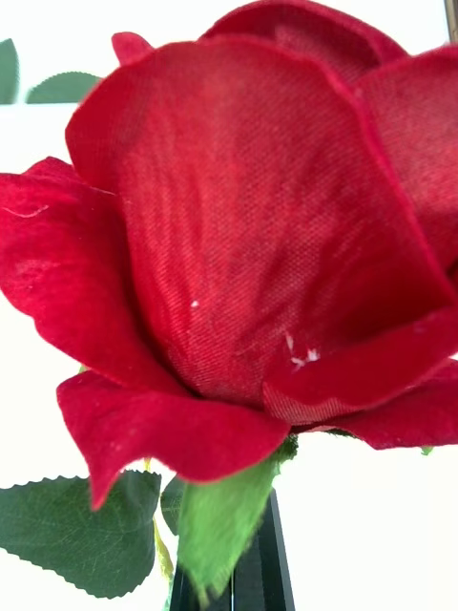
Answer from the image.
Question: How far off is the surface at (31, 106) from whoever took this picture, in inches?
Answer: 10.7 in.

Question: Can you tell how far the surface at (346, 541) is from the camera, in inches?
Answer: 11.3 in.

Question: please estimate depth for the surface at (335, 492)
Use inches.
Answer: 11.3 in.

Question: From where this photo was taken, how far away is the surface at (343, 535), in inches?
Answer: 11.3 in.

